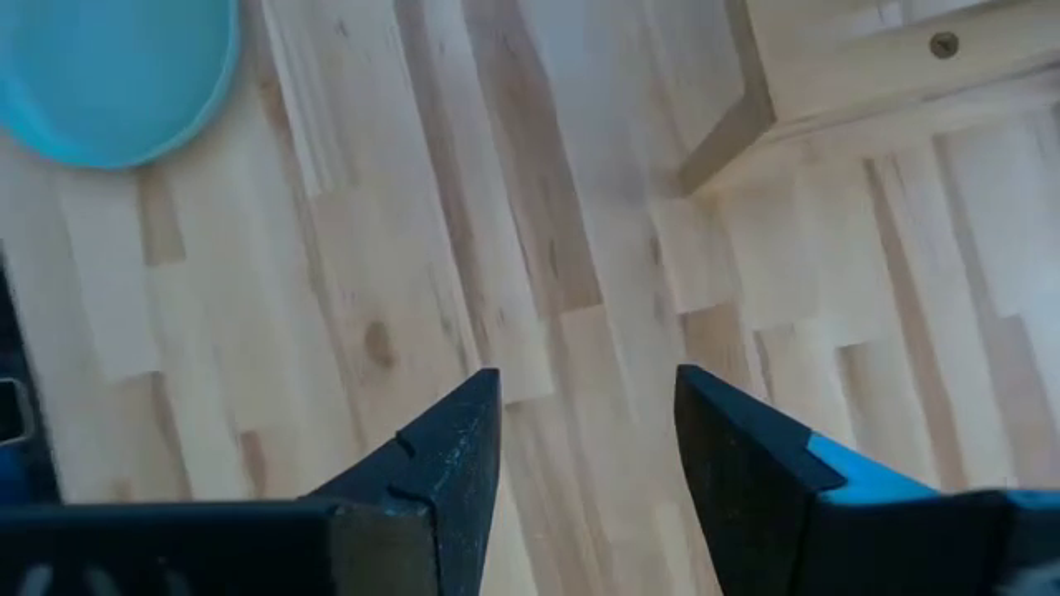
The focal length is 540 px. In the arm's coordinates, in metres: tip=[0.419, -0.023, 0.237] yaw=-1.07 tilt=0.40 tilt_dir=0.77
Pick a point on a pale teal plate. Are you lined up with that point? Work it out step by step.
Pale teal plate: at (116, 65)
Where the gripper would land: (597, 335)
Offset right in the image ~ -0.332 m
Offset up in the image ~ 0.187 m
Image right, in the arm's axes = (cos(yaw), sin(yaw)) = (cos(-1.07), sin(-1.07)) = (0.480, -0.877)
Image up, in the arm's axes = (-sin(yaw), cos(yaw)) = (0.877, 0.480)
Move = offset right * image right + offset up * image up = -0.332 * (0.480, -0.877) + 0.187 * (0.877, 0.480) = (0.005, 0.381) m
Target = tip + move = (0.419, -0.023) + (0.005, 0.381) = (0.424, 0.358) m
Distance to move = sqrt(0.005**2 + 0.381**2) = 0.381 m
Lined up (within 0.02 m)? 0.381 >= 0.02, so no
